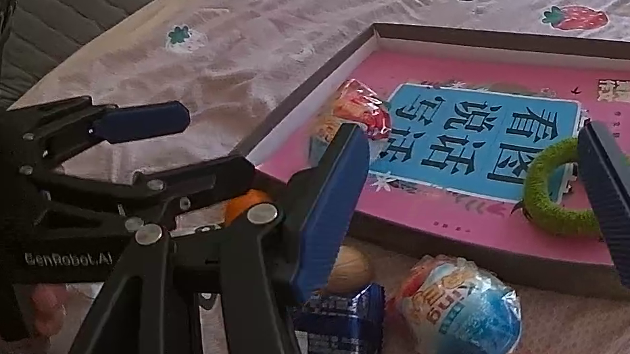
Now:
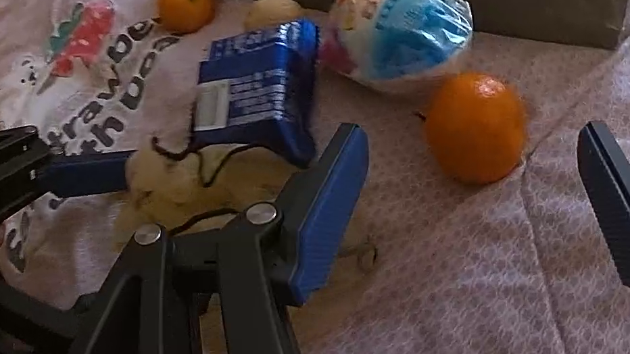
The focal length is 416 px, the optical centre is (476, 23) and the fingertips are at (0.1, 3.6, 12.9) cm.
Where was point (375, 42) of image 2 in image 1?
[438, 343]
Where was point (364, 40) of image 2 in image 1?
[428, 338]
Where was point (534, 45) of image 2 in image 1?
[575, 305]
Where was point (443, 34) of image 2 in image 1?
[495, 342]
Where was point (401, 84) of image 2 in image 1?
out of view
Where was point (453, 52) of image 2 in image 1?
out of view
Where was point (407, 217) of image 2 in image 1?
out of view
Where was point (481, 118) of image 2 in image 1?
out of view
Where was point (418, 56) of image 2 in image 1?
out of view
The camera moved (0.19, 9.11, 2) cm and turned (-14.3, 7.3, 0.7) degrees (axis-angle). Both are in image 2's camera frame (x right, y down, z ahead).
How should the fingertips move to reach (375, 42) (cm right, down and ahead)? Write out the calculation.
Same point in image 1: (438, 343)
Lens distortion: too large to triangulate
Depth by eye ≈ 14.4 cm
Right of the camera = (x - centre x) * depth / focal length = (375 - 476) * 14.4 / 416 = -3.5 cm
Down from the camera = (y - centre y) * depth / focal length = (42 - 23) * 14.4 / 416 = 0.7 cm
From the fingertips = (right, down, depth) - fingertips = (-3.5, 0.7, 14.4) - (0.1, 3.6, 12.9) = (-3.6, -2.9, 1.5) cm
Between the fingers? no
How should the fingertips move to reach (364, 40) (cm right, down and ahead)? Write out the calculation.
Same point in image 1: (428, 338)
Lens distortion: too large to triangulate
Depth by eye ≈ 14.6 cm
Right of the camera = (x - centre x) * depth / focal length = (364 - 476) * 14.6 / 416 = -3.9 cm
Down from the camera = (y - centre y) * depth / focal length = (40 - 23) * 14.6 / 416 = 0.6 cm
From the fingertips = (right, down, depth) - fingertips = (-3.9, 0.6, 14.6) - (0.1, 3.6, 12.9) = (-4.0, -3.0, 1.7) cm
Between the fingers? no
